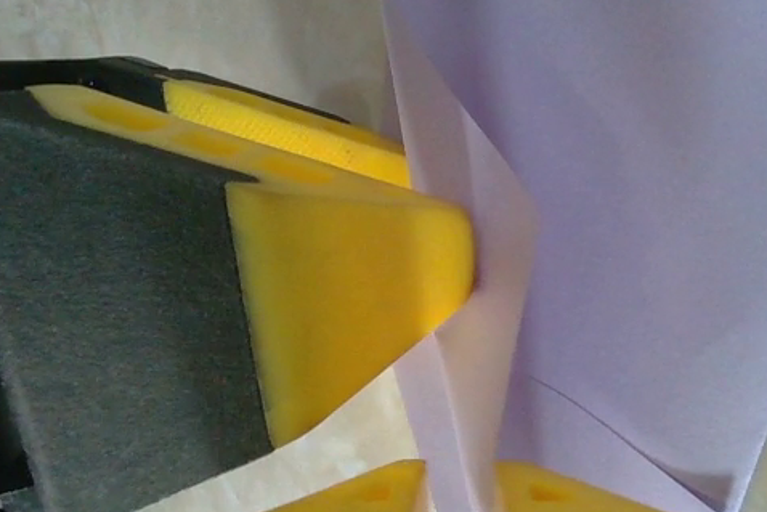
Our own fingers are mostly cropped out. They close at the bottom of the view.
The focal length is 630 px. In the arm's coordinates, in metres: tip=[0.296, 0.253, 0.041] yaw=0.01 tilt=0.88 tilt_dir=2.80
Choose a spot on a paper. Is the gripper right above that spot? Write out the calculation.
Paper: pixel (669, 39)
Going straight down, the gripper lands at: (587, 430)
Offset right in the picture: about 0.013 m
Offset up in the picture: about 0.066 m
Picture right, in the arm's axes = (cos(yaw), sin(yaw)) = (cos(0.01), sin(0.01)) = (1.000, 0.010)
Picture up, in the arm's axes = (-sin(yaw), cos(yaw)) = (-0.010, 1.000)
Move = offset right * picture right + offset up * picture up = 0.013 * (1.000, 0.010) + 0.066 * (-0.010, 1.000) = (0.012, 0.066) m
Target = tip + move = (0.296, 0.253) + (0.012, 0.066) = (0.308, 0.319) m
Distance to move = sqrt(0.012^2 + 0.066^2) = 0.067 m
Lined up (within 0.02 m)? 0.067 >= 0.02, so no
